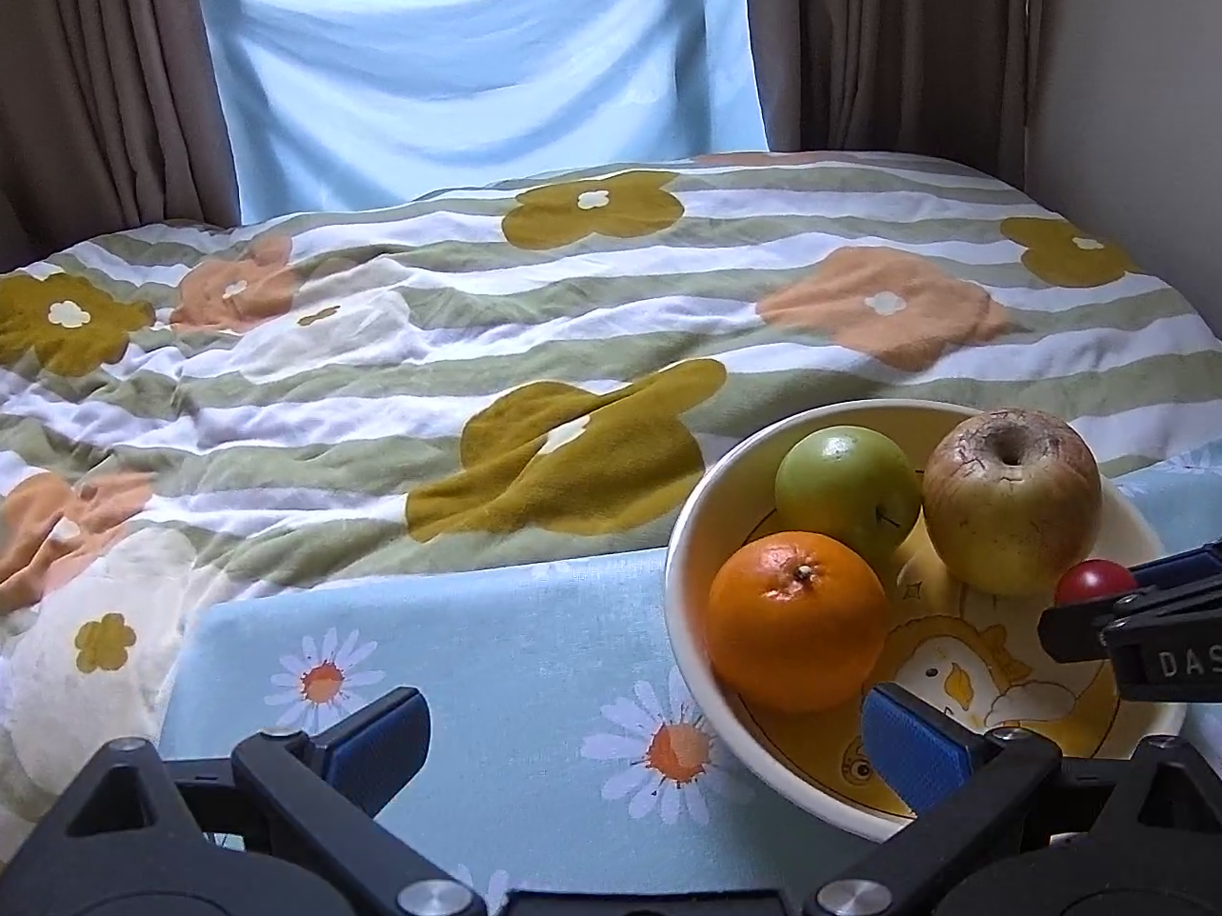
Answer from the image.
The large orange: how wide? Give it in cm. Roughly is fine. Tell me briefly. Around 6 cm across.
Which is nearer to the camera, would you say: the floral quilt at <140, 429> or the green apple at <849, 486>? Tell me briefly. The green apple, by the look of it.
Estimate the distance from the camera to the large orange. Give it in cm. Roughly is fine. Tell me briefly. 21 cm or so.
